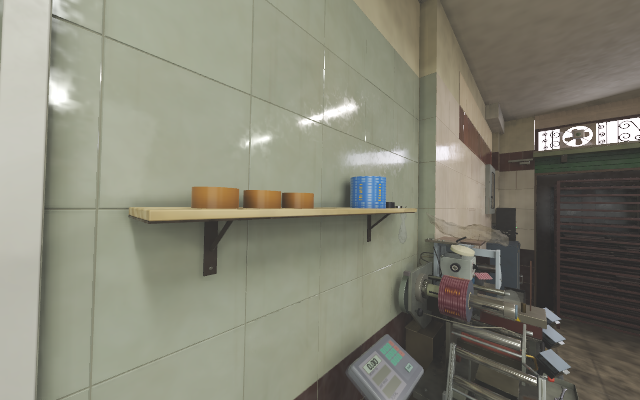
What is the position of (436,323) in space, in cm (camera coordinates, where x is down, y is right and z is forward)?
(90.6, 85.4, 166.0)

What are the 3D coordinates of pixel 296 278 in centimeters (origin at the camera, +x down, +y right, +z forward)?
(30.3, -9.1, 87.4)

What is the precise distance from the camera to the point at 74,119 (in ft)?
1.47

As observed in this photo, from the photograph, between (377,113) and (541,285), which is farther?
(541,285)

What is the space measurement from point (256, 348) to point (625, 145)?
5445 mm

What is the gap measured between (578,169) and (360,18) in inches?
187.74

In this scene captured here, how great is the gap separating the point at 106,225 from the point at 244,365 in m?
0.57

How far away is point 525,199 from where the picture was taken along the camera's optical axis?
4119 millimetres

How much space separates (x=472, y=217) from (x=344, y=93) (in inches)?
103.38

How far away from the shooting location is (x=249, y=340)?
2.385ft

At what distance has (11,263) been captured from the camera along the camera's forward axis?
1.231 ft

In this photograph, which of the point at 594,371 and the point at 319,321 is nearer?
the point at 319,321

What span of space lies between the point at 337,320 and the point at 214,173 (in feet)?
2.80

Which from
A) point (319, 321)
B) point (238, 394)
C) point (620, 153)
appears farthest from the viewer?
point (620, 153)

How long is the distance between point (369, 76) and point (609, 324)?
5339 mm

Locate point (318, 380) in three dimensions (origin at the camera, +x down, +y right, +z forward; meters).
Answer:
(0.771, -0.006, 0.966)

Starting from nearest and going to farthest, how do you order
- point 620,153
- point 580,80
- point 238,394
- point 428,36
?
1. point 238,394
2. point 428,36
3. point 580,80
4. point 620,153

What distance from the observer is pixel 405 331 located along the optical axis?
164.3cm

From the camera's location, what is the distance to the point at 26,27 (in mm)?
386

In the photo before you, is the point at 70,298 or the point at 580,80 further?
the point at 580,80

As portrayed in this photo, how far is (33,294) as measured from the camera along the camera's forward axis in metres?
0.39

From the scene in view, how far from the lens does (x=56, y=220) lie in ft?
1.41

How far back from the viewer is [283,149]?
82.6cm
